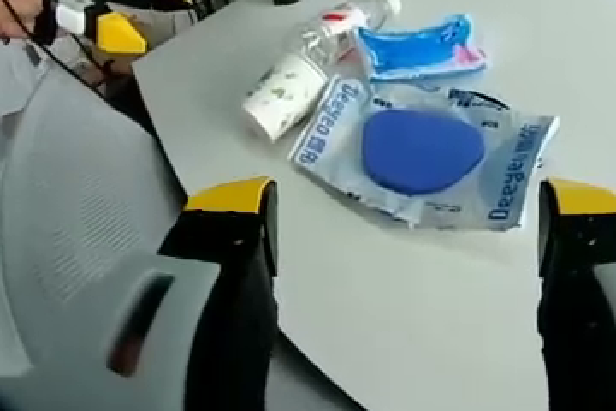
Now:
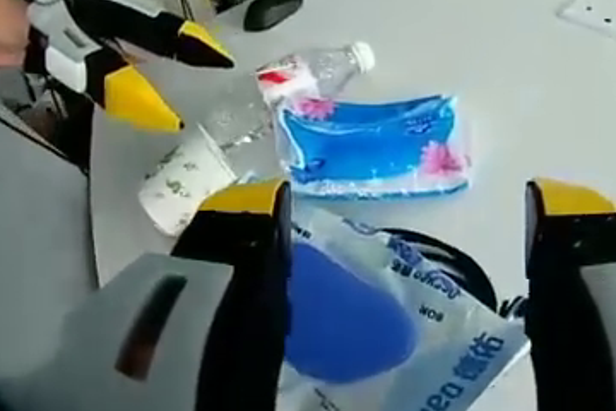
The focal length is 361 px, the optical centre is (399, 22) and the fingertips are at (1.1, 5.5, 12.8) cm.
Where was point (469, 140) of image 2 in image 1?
[481, 43]
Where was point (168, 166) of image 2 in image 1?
[270, 80]
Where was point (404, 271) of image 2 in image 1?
[465, 104]
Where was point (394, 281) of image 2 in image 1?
[460, 111]
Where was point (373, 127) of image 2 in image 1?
[420, 35]
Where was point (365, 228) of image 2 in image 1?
[431, 88]
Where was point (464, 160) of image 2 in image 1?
[480, 53]
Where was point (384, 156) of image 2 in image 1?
[429, 53]
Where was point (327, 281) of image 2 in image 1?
[412, 125]
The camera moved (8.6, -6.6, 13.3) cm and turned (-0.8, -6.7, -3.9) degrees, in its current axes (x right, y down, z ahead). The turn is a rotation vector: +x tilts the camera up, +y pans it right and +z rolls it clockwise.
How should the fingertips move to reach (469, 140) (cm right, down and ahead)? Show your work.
In image 1: (481, 43)
Lens distortion: small
Corrected for the turn = (481, 43) rotated by (0.8, 6.7, 3.9) degrees = (525, 46)
Parallax in y = 46 - 140 = -94 px
Pixels from centre = 46 - 22 = 24 px
Depth = (focal length * move down - pixels from centre * move ahead) / parallax = (361 * (-6.6) - 24 * 13.3) / (-94) = (-2382.6 - 319.2) / (-94) = -2701.8 / (-94) = 28.7 cm
Right of the camera: about 5.9 cm
Down from the camera: about 9.9 cm
Offset = (right, down, depth) - fingertips = (5.9, 9.9, 28.7) - (1.1, 5.5, 12.8) = (4.8, 4.4, 15.9) cm
Between the fingers? no
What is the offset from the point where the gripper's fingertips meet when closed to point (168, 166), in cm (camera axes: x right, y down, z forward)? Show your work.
In image 1: (270, 80)
Lens distortion: too large to triangulate
Estimated depth: about 21.8 cm
Right of the camera: about -17.7 cm
Down from the camera: about 11.1 cm
Offset = (right, down, depth) - fingertips = (-17.7, 11.1, 21.8) - (1.1, 5.5, 12.8) = (-18.8, 5.6, 9.0) cm
Between the fingers? no
